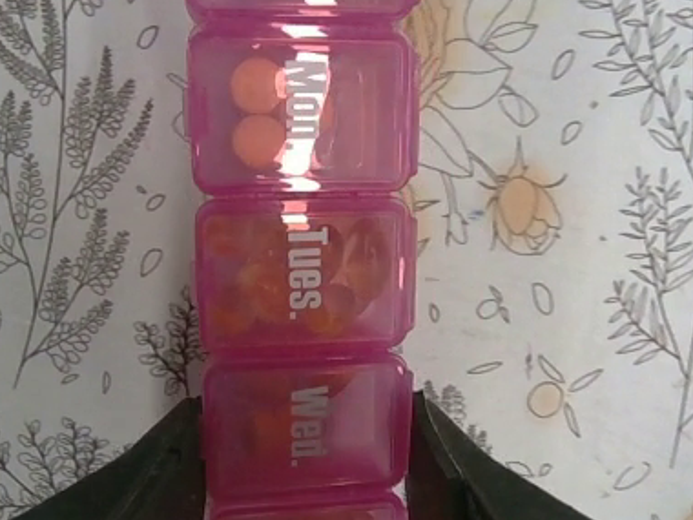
Which one is deeper in the image, the surface at (11, 4) or the pink pill organizer at (301, 270)? Reply in plain English.

The surface at (11, 4) lies farther out.

Say whether the surface at (17, 228) is located less than 6.1 cm from the camera that shot this. True or false?

false

I'd like the distance from the camera to the surface at (467, 249). Use centimeters. Reply in plain English.

I'd estimate 17.1 cm.

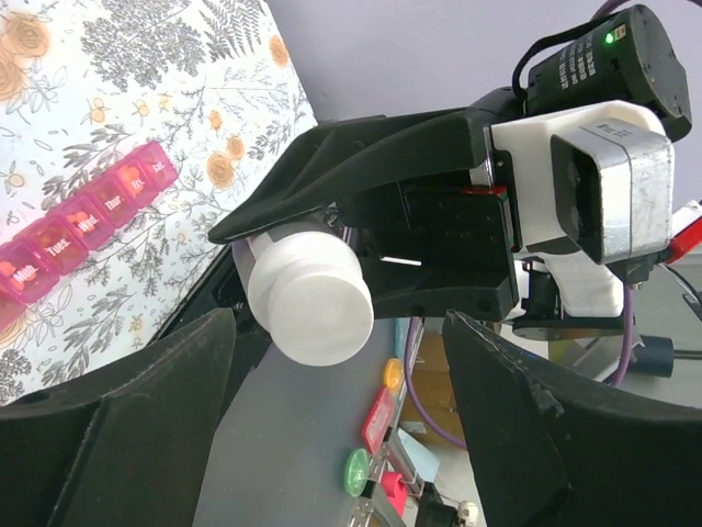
Which one is deeper in the image, the pink organizer at (82, 225) or the surface at (431, 332)? Reply in plain English.

The surface at (431, 332) lies farther out.

Say whether the surface at (106, 195) is located less than 20 cm from the camera that shot this. True or false?

false

I'd like the distance from the camera to the surface at (234, 501). Use centimeters. Reply in plain English.

I'd estimate 48.3 cm.

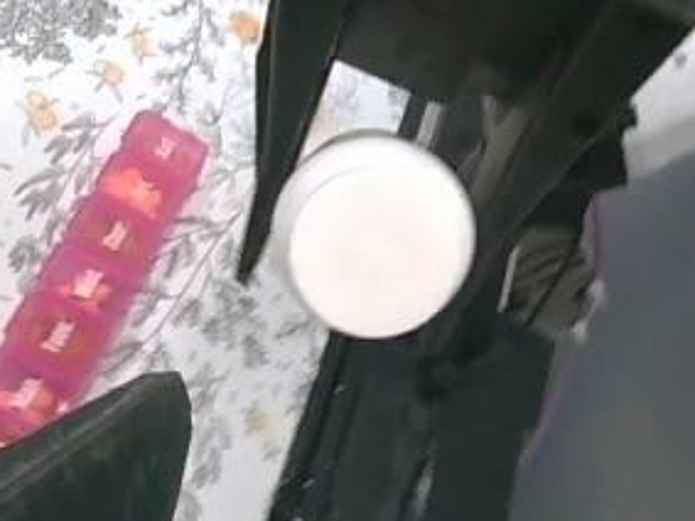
Which one is deeper in the image, the surface at (259, 175) or the pink pill organizer at (82, 301)? Reply in plain English.

The pink pill organizer at (82, 301) lies farther out.

Say whether the surface at (249, 38) is located less than 97 cm from the camera that shot this. True or false?

true

I'd like the distance from the camera to the surface at (578, 190). Use centimeters. Reply in plain English.

I'd estimate 48.8 cm.

